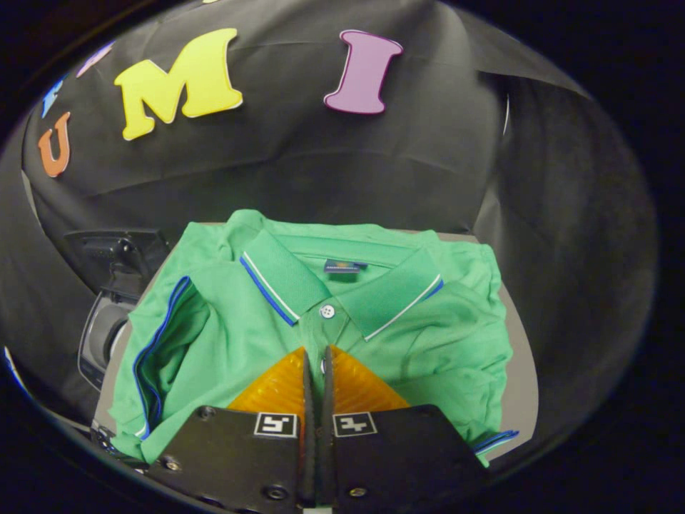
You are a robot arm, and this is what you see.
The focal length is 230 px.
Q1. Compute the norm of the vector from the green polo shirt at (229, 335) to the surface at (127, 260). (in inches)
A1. Around 13.3 in.

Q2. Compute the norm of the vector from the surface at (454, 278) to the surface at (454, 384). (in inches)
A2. Around 4.3 in.

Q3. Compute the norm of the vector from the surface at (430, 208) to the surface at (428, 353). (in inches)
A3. Around 20.3 in.

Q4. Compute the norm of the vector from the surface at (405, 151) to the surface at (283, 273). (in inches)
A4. Around 19.2 in.

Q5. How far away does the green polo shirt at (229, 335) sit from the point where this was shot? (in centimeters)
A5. Around 13.5 cm.

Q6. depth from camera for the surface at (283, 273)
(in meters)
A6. Around 0.166 m.

